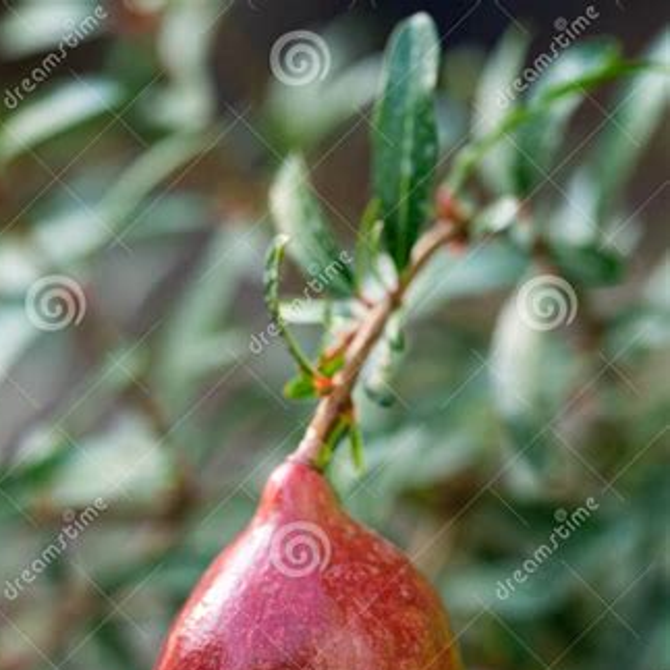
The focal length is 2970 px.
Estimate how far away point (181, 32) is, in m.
0.587
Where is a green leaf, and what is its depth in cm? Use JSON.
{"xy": [407, 135], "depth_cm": 41.3}
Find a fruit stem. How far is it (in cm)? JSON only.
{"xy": [368, 341], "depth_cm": 36.8}
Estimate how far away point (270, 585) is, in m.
0.348
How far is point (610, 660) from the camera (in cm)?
52.5
